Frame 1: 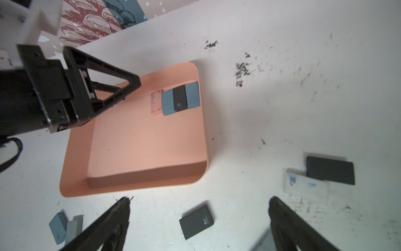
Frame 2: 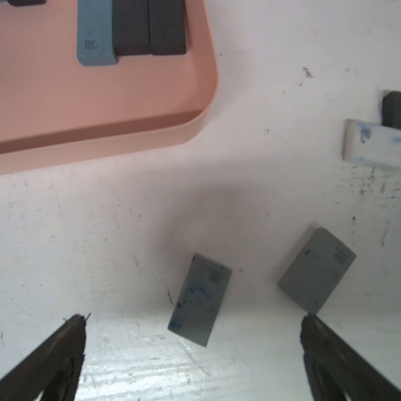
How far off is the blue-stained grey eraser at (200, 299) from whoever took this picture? about 135 mm
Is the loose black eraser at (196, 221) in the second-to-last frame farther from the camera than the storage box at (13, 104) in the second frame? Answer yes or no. yes
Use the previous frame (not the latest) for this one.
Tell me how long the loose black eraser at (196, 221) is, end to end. about 47 mm
